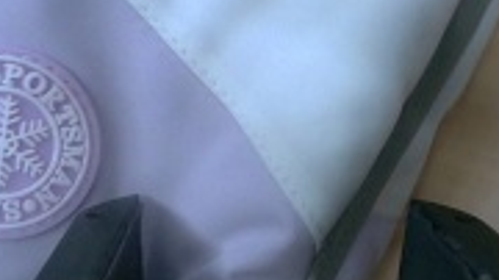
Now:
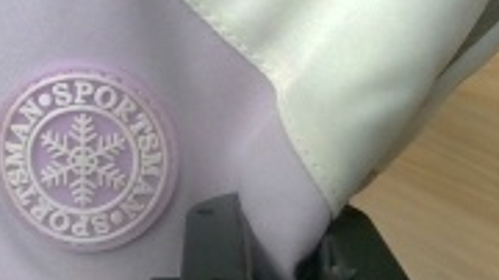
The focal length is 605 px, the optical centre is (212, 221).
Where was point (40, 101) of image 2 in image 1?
moved
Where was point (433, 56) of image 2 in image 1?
moved
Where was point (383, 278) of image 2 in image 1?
on the gripper
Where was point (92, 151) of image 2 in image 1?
moved
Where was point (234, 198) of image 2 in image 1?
moved
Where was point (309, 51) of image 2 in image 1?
moved
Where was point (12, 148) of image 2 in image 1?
moved
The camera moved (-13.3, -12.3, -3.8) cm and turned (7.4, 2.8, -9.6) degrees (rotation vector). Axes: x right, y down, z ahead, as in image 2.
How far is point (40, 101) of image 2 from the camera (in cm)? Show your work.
In image 1: it moved, so can't triangulate
Depth by eye ~ 9.3 cm
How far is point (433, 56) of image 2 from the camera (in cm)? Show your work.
In image 1: it moved, so can't triangulate
Depth by eye ~ 8.8 cm
